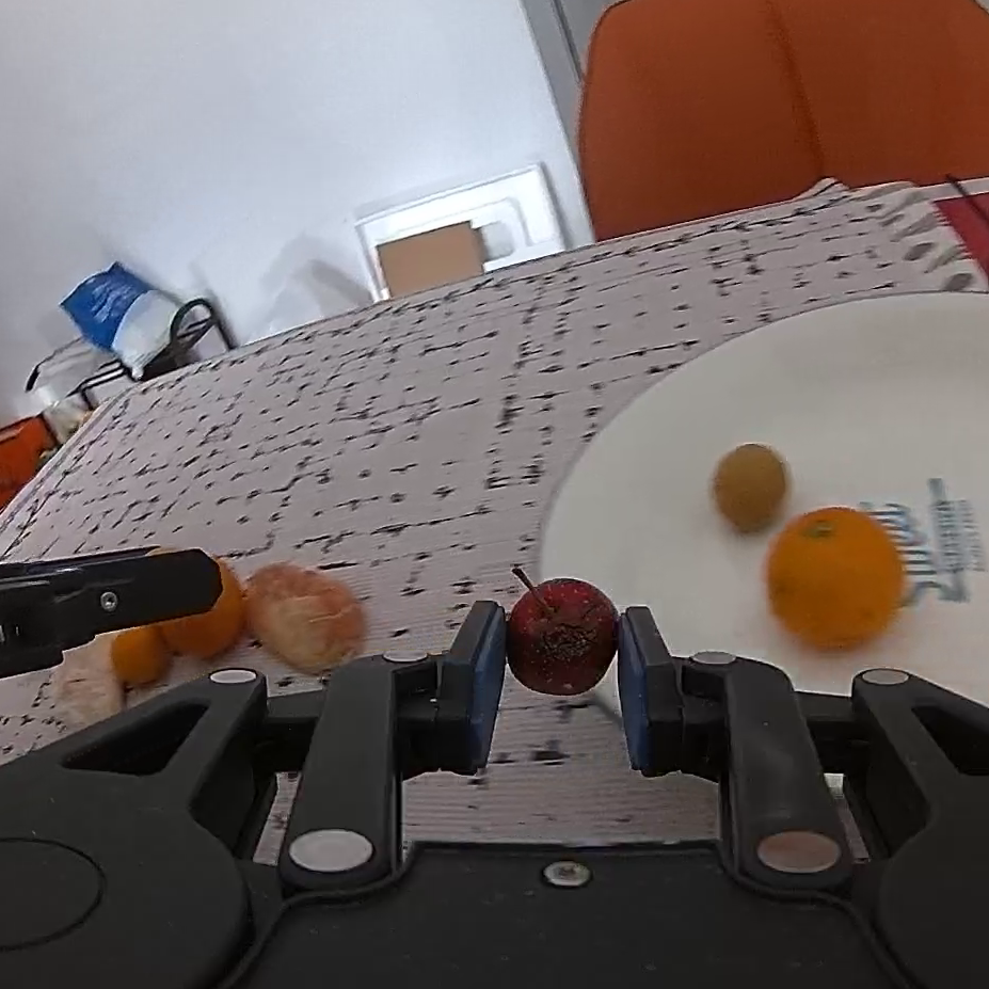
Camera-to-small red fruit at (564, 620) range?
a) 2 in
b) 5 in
b)
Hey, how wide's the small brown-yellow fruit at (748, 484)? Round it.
1 in
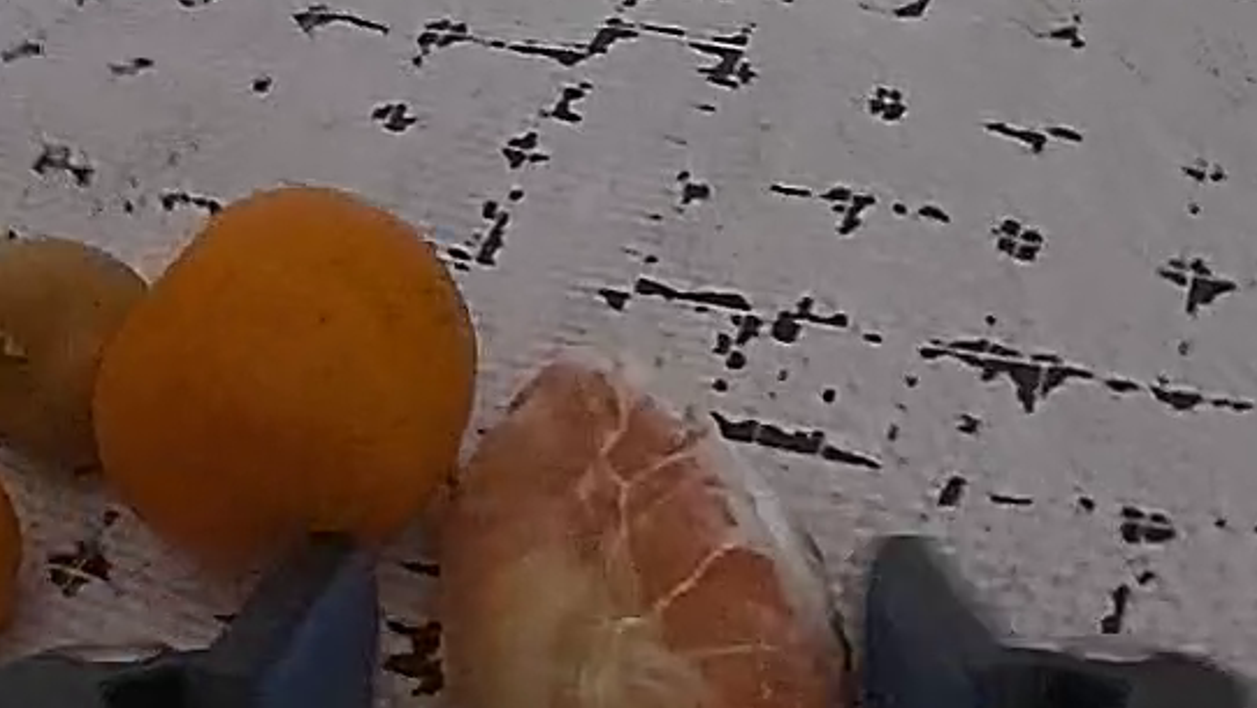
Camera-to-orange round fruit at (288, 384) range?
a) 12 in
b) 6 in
b)
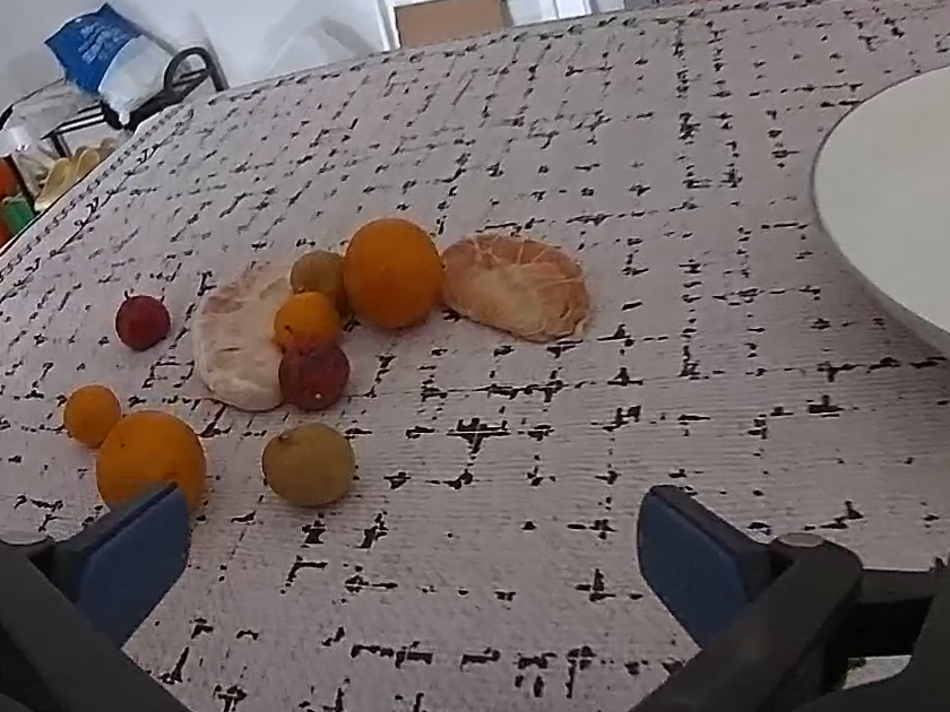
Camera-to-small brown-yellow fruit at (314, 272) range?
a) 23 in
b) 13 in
b)
